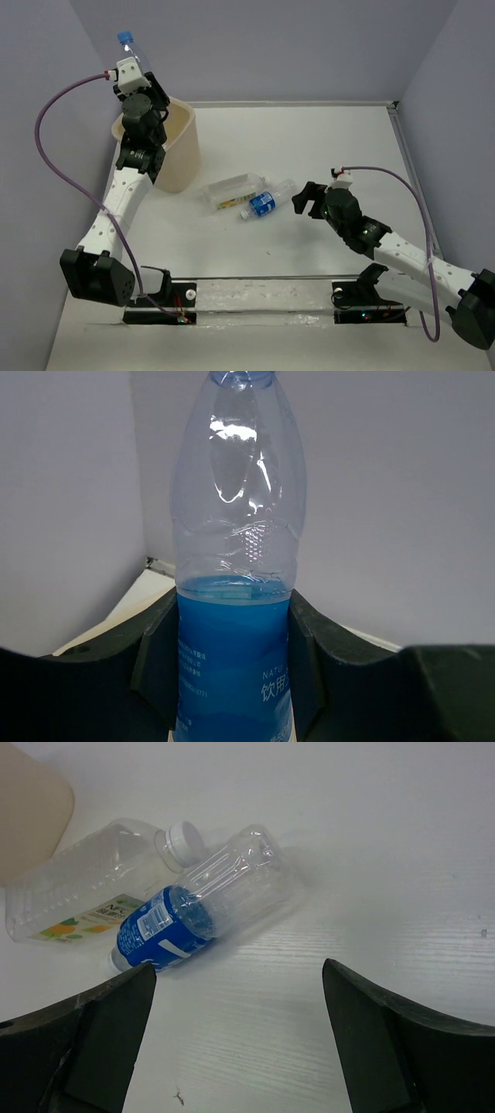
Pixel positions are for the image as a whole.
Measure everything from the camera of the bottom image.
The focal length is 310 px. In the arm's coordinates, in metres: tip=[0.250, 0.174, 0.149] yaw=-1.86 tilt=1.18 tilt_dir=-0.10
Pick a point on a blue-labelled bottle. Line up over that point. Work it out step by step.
Blue-labelled bottle: at (202, 908)
Going straight down, the gripper lands at: (306, 986)
Gap right in the image ≈ -0.070 m
Gap up in the image ≈ 0.065 m
Image right, in the arm's axes = (cos(yaw), sin(yaw)) = (cos(-1.86), sin(-1.86)) = (-0.285, -0.958)
Image up, in the arm's axes = (-sin(yaw), cos(yaw)) = (0.958, -0.285)
Move = gap right × image right + gap up × image up = -0.070 × (-0.285, -0.958) + 0.065 × (0.958, -0.285) = (0.082, 0.049) m
Goal = tip + move = (0.250, 0.174) + (0.082, 0.049) = (0.332, 0.223) m
Distance to move = √(0.082² + 0.049²) = 0.096 m
Lined up already (within 0.02 m)? 0.096 ≥ 0.02, so no
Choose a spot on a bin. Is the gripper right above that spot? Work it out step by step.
Bin: at (27, 807)
Going straight down, the gripper lands at: (306, 986)
Gap right in the image ≈ -0.326 m
Gap up in the image ≈ 0.235 m
Image right, in the arm's axes = (cos(yaw), sin(yaw)) = (cos(-1.86), sin(-1.86)) = (-0.285, -0.958)
Image up, in the arm's axes = (-sin(yaw), cos(yaw)) = (0.958, -0.285)
Move = gap right × image right + gap up × image up = -0.326 × (-0.285, -0.958) + 0.235 × (0.958, -0.285) = (0.318, 0.245) m
Goal = tip + move = (0.250, 0.174) + (0.318, 0.245) = (0.568, 0.419) m
Distance to move = √(0.318² + 0.245²) = 0.401 m
Lined up (within 0.02 m)? 0.401 ≥ 0.02, so no
